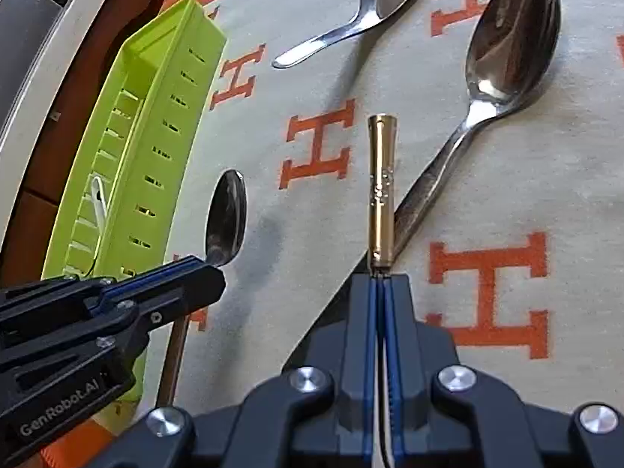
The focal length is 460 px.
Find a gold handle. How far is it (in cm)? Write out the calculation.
Pixel: (382, 127)
Endpoints: (382, 114), (382, 273)
Span in the image = 273 - 114 = 159 px
Actual span ≈ 4.8 cm
Distance from the camera = focal length · actual span / span in the image = 460 · 4.8 / 159 = 13.9 cm
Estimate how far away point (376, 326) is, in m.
0.104
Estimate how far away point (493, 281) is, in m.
0.157
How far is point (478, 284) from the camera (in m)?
0.159
